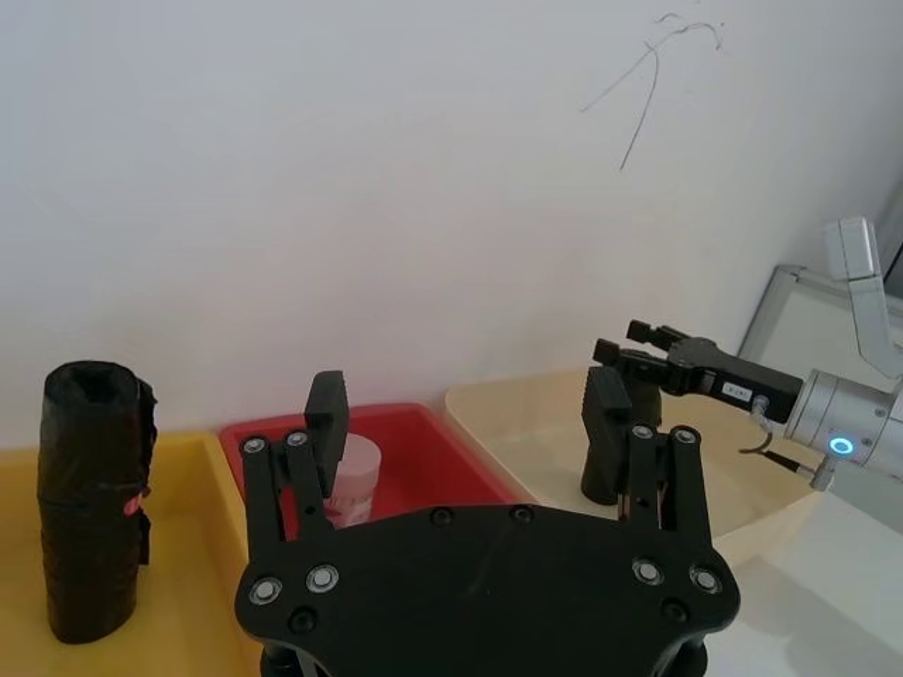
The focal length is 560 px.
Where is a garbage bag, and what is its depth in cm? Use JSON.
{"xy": [99, 433], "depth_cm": 27.6}
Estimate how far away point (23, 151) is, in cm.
28.1
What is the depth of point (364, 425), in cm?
48.0
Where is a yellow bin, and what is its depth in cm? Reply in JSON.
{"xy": [184, 633], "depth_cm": 33.9}
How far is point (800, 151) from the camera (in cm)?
76.6
